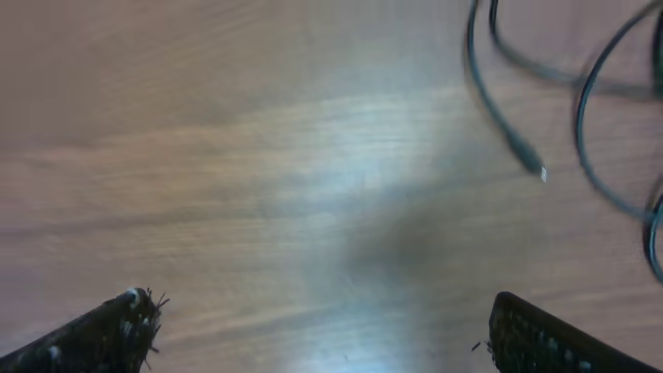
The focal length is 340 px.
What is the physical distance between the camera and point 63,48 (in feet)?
1.032

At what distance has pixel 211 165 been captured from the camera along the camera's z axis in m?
0.291

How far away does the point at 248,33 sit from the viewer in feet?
0.925

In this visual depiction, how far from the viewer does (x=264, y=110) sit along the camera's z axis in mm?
281

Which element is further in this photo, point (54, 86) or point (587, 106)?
point (54, 86)

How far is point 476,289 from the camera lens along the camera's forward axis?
256 mm

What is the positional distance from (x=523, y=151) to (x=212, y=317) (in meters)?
0.288

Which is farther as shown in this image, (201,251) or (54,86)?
(54,86)

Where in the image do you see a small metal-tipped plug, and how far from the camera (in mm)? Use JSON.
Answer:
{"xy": [539, 172], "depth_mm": 246}

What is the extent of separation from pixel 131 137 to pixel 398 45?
24.7cm

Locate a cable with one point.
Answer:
[482,87]

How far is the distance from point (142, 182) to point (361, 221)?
0.200 metres

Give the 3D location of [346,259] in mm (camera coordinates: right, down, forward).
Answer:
(15, 60, 273)

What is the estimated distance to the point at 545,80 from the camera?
243mm

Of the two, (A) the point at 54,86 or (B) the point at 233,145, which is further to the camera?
(A) the point at 54,86

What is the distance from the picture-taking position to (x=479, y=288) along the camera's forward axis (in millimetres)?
255

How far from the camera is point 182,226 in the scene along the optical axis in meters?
0.297

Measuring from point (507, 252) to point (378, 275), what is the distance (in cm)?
9.8

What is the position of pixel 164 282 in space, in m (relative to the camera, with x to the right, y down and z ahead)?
(-0.149, 0.088, 0.302)
